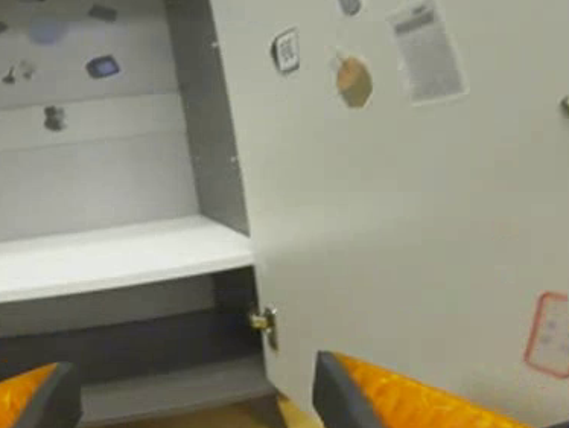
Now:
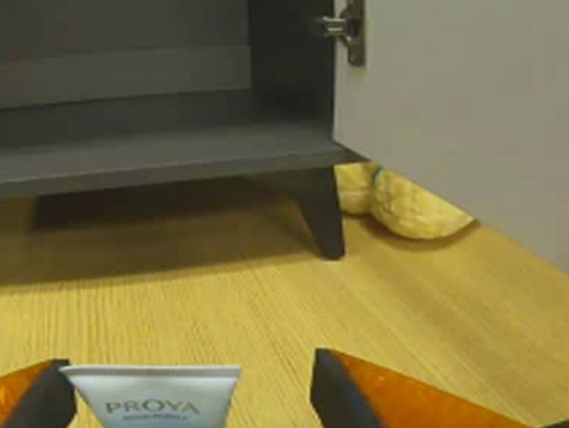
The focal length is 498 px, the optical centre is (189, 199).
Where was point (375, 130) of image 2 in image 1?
[292, 364]
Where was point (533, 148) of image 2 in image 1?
hidden
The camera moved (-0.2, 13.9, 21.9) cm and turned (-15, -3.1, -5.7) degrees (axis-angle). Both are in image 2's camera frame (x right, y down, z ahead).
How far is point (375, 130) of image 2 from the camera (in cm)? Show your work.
Same point in image 1: (292, 364)
Lens distortion: too large to triangulate
Estimated depth ~ 33.6 cm
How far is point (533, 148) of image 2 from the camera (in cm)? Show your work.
Same point in image 1: hidden, so can't triangulate
Estimated depth ~ 19.7 cm
